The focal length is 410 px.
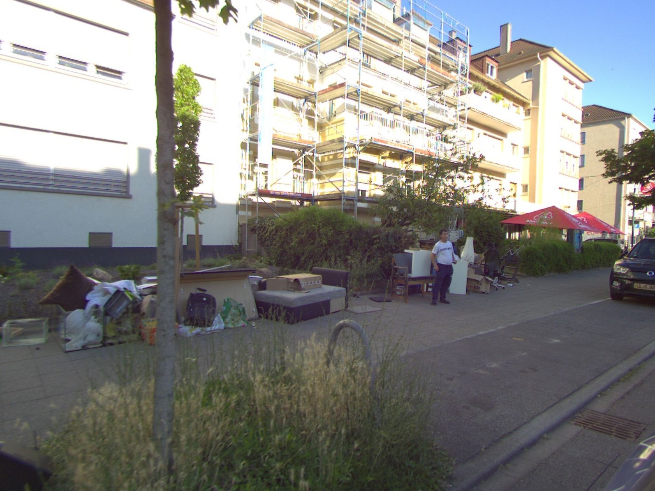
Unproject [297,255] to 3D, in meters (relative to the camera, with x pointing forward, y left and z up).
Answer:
(12.59, 0.91, -0.29)

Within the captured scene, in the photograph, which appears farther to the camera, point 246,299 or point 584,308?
point 584,308

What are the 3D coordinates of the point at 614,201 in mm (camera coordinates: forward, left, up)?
(48652, -34105, 5021)

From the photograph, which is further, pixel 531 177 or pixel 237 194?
pixel 531 177

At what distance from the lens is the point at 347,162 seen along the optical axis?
1687 centimetres

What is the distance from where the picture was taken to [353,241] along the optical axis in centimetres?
1066

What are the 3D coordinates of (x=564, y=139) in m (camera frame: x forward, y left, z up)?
(31.56, -18.34, 7.90)

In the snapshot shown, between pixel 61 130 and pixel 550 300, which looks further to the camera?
pixel 61 130

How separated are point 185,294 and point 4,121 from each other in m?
7.55

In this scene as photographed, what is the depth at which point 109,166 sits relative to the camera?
36.7 ft

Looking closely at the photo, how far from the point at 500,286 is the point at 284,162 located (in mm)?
9440

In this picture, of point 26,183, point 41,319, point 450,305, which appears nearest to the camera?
point 41,319

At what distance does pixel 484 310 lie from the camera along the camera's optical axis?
25.9ft

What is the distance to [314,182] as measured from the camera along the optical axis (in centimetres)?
1589

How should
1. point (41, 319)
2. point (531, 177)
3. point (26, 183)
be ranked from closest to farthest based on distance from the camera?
point (41, 319) < point (26, 183) < point (531, 177)

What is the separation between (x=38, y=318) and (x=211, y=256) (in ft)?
20.7

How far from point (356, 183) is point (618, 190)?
150 feet

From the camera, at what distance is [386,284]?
9928mm

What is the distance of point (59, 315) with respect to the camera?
5.17 meters

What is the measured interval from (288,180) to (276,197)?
0.92 m

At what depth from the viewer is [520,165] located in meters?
27.8

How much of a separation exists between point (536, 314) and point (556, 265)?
10.3 m

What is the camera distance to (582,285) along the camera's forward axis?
12296 mm
